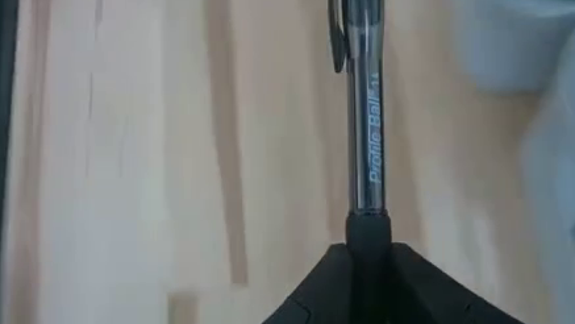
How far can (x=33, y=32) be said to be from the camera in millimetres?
284

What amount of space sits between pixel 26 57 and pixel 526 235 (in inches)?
11.88

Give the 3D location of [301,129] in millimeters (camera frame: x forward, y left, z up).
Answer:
(228, -8, 17)

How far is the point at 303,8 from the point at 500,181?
0.143 m

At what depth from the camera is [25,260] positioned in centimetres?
24.2

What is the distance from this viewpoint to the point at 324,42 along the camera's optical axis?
0.239m

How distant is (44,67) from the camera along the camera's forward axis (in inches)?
10.80

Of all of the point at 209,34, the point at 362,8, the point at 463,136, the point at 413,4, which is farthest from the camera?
the point at 209,34

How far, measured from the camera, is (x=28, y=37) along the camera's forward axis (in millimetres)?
283

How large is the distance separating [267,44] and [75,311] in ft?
0.576

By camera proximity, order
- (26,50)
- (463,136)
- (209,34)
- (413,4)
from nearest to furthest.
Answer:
1. (463,136)
2. (413,4)
3. (209,34)
4. (26,50)

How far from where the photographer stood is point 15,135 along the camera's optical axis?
266 mm

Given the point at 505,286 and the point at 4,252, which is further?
the point at 4,252

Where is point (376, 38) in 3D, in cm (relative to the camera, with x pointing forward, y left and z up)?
(10.5, -2.2, 3.0)

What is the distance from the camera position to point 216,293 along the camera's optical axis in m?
0.214

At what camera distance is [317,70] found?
9.28 inches

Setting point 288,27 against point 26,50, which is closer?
point 288,27

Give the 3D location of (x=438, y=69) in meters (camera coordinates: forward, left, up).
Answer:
(0.221, -0.080, 0.049)

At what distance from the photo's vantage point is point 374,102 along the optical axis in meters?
0.103

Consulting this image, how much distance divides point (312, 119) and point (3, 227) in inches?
7.22

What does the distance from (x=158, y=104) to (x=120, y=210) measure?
0.062 m

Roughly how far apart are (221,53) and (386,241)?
0.183m

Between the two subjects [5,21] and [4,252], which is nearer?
[4,252]
